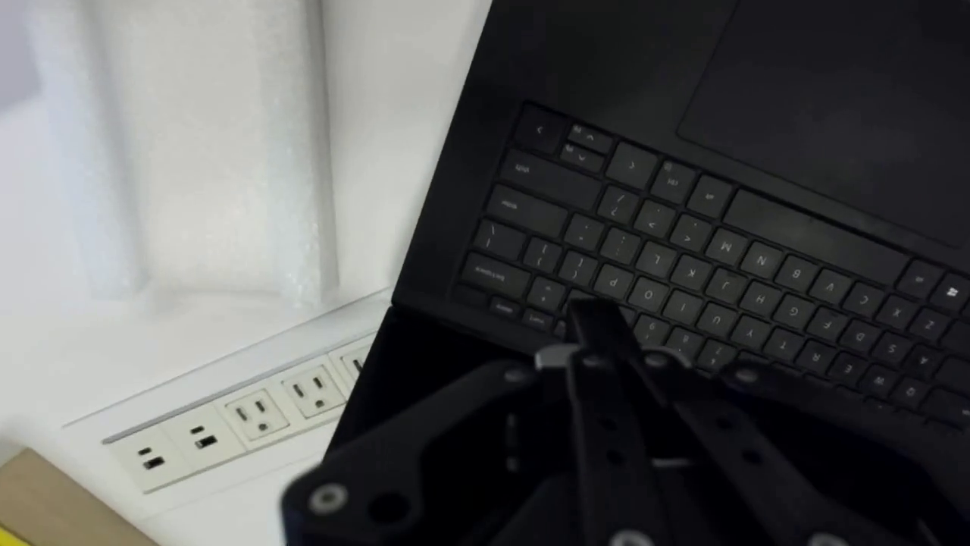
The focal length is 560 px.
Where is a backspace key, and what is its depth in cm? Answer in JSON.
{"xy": [496, 274], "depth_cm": 27.9}
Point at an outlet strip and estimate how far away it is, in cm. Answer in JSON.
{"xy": [251, 416], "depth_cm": 32.0}
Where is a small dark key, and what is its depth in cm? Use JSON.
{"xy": [469, 295], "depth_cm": 28.3}
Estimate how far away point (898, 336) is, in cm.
28.4
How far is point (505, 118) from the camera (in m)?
0.253
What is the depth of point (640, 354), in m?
0.130
